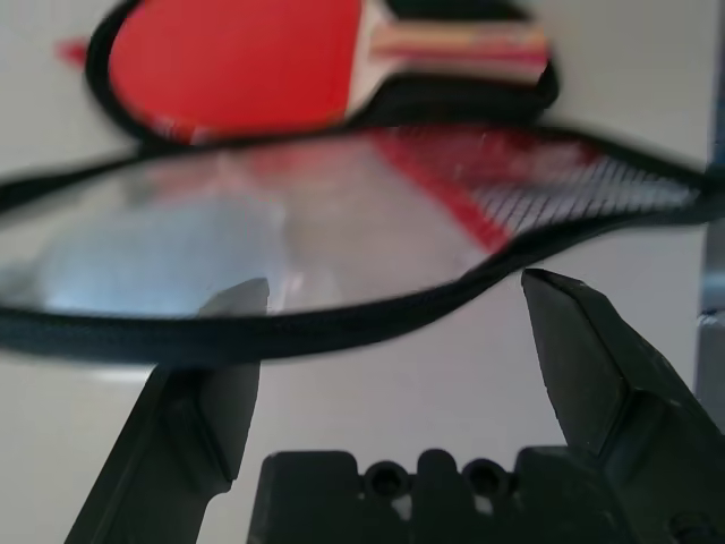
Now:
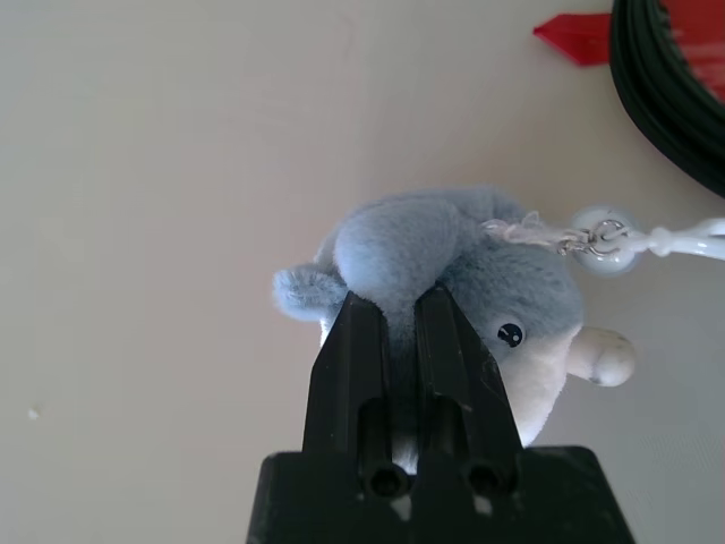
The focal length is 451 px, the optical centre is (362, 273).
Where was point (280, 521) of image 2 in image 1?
on the gripper
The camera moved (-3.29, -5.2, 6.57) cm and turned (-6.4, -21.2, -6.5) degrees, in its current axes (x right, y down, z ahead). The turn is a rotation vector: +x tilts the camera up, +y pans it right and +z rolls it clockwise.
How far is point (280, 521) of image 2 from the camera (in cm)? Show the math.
Match in image 1: it moves with the camera, so can't triangulate
Depth ≈ 5.6 cm
